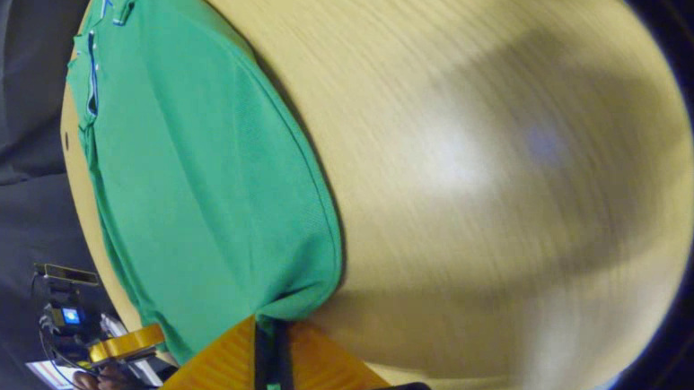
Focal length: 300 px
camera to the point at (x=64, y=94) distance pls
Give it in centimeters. 43.4
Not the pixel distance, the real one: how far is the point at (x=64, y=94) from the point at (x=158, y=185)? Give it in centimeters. 69.6
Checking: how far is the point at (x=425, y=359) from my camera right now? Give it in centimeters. 10.5
